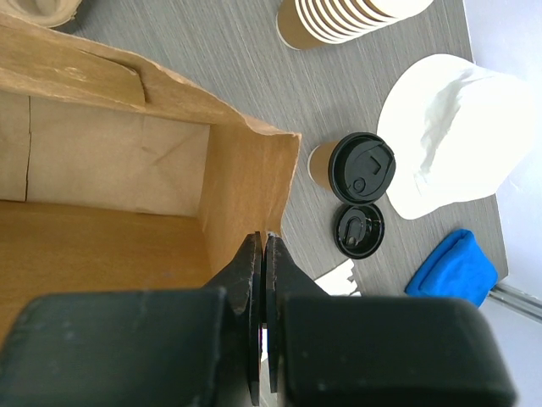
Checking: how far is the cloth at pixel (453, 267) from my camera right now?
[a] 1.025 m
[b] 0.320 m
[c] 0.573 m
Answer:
[c] 0.573 m
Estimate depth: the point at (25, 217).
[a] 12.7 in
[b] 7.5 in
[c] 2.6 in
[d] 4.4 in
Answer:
[a] 12.7 in
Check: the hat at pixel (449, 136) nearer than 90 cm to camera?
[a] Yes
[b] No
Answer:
[a] Yes
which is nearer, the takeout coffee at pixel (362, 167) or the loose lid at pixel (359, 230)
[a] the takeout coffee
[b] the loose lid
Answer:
[a] the takeout coffee
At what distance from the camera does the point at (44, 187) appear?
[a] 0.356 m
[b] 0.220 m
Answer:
[a] 0.356 m
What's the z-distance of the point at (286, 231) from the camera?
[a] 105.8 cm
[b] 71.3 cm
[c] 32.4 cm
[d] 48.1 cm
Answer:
[d] 48.1 cm
